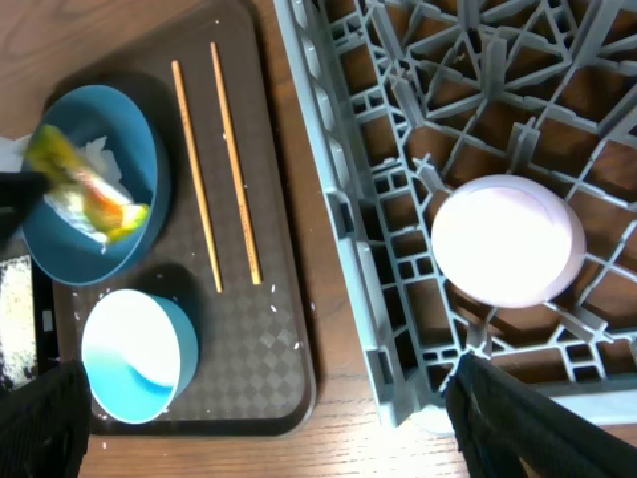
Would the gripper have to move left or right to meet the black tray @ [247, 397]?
Left for the black tray @ [247, 397].
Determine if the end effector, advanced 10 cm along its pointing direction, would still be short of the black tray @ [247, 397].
yes
